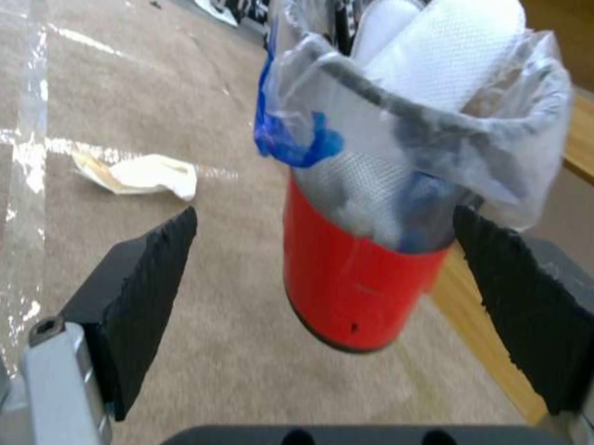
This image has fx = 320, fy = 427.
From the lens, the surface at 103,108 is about 78.9 centimeters away.
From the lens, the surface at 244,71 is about 172.3 centimeters away.
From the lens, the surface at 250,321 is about 52.7 centimeters away.
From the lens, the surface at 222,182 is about 79.7 centimeters away.
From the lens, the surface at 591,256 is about 85.2 centimeters away.
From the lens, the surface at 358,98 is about 14.4 centimeters away.
